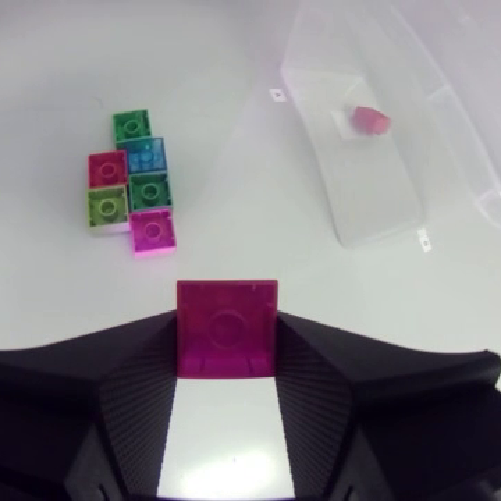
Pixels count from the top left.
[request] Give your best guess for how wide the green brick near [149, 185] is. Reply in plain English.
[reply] To grasp the green brick near [149, 185], the gripper must open about 0.033m.
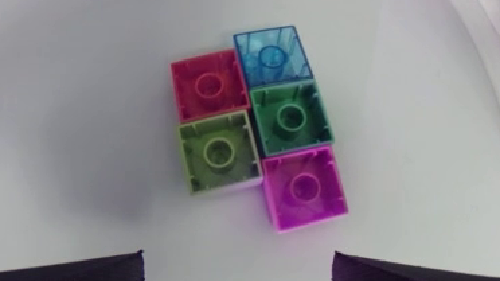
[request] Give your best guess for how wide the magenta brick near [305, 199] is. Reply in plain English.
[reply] To grasp the magenta brick near [305, 199], the gripper must open about 0.033m.
